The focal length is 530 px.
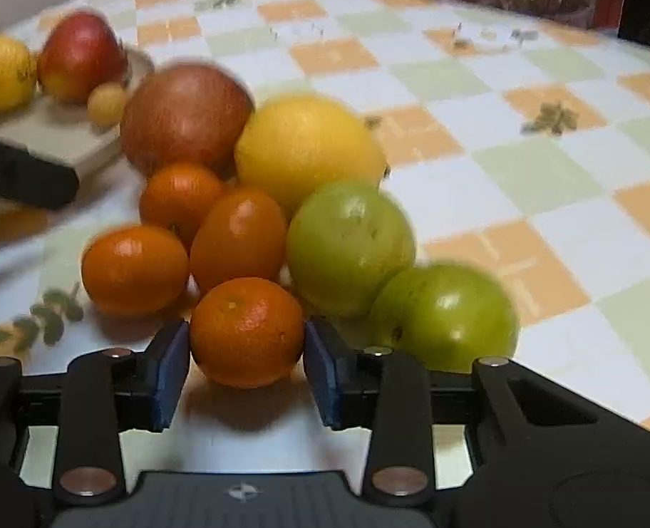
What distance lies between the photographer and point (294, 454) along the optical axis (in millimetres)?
163

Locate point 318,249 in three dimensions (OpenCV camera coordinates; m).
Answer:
(-0.002, -0.005, 0.176)

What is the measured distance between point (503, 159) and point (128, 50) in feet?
0.81

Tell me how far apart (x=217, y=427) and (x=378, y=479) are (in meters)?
0.12

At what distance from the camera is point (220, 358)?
0.442 ft

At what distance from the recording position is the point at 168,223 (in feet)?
0.66

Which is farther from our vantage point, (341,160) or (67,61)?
(67,61)

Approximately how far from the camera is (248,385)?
14.1 centimetres

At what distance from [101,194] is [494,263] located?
0.19 metres

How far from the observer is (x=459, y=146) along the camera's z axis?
276 mm

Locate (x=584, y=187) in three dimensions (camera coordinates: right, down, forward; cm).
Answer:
(13.4, -3.5, 24.8)

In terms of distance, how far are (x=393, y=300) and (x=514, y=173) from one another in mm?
137

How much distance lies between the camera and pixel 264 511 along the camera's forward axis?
0.06m

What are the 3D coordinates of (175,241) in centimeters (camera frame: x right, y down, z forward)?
(-5.5, -0.8, 19.2)

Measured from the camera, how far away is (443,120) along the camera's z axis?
0.29m

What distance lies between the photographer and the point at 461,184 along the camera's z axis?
0.830ft

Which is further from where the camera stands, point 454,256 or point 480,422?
point 454,256

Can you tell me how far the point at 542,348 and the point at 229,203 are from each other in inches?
5.06

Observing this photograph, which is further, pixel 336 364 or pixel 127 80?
pixel 127 80

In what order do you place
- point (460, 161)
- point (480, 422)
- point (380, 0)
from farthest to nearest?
point (380, 0), point (460, 161), point (480, 422)

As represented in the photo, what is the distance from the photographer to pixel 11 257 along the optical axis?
0.22 meters

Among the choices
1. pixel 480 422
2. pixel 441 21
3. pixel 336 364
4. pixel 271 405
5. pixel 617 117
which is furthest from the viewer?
pixel 441 21

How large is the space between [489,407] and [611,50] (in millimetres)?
414
